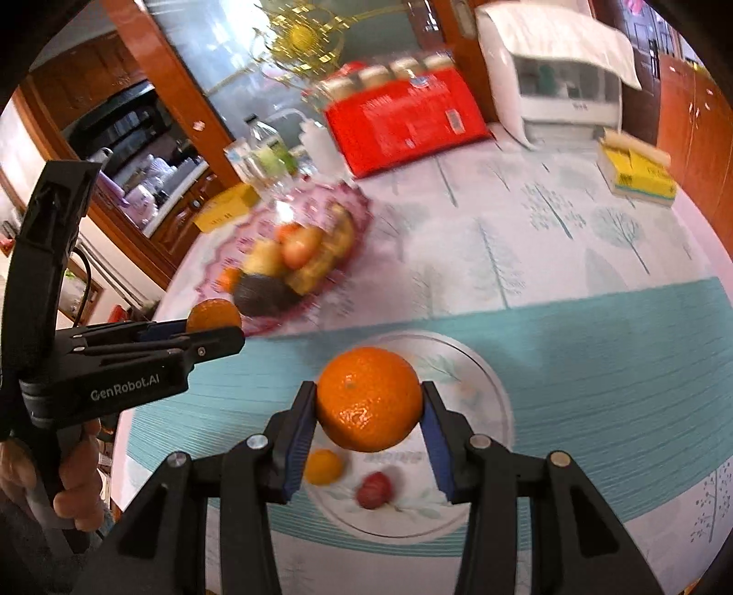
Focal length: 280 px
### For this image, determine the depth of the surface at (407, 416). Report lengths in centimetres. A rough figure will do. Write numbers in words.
ten centimetres

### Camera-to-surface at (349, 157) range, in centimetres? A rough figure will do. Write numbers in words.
forty-five centimetres

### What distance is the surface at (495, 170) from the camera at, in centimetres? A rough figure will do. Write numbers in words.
thirty-nine centimetres

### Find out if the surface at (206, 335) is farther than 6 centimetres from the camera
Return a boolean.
true

